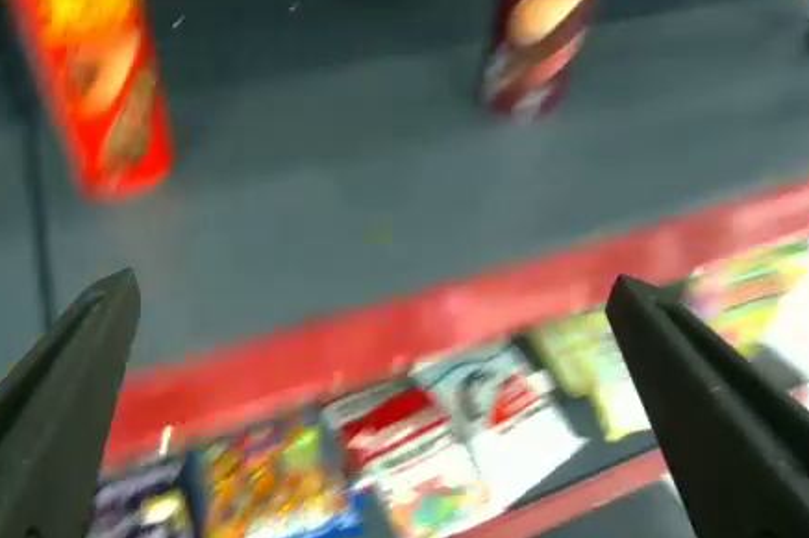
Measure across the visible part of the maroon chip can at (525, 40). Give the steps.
Physical span ≈ 6.2 cm
Edges: (493, 34), (576, 51)
Span in the image = sqrt((576 - 493)^2 + (51 - 34)^2) = 85 px
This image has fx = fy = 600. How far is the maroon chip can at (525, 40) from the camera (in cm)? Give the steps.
Depth = focal length * physical span / span in the image = 600 * 6.2 / 85 = 43.8 cm
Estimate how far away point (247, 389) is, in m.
0.306
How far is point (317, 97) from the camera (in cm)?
48.6
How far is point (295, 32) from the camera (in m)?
0.512
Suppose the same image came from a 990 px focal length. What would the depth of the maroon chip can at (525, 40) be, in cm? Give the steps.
Depth = focal length * physical span / span in the image = 990 * 6.2 / 85 = 72.2 cm
